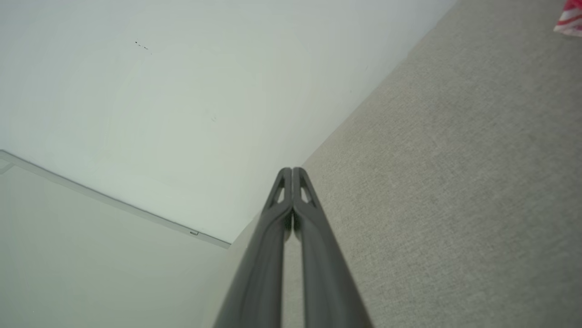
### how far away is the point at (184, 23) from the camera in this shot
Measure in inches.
roughly 21.2 in

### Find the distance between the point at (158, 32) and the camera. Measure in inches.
roughly 21.7 in

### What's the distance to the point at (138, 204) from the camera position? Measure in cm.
roughly 99.1 cm

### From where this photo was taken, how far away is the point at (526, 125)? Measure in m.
roughly 0.159 m

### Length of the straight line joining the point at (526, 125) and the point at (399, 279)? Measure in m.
roughly 0.158 m

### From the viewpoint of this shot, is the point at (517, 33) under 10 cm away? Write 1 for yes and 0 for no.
0

